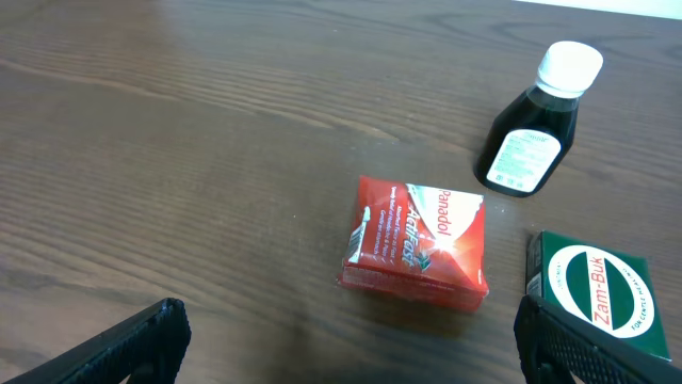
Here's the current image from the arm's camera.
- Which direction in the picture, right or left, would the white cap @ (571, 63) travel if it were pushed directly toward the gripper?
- Left.
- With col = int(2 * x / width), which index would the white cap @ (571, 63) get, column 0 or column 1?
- Column 1.
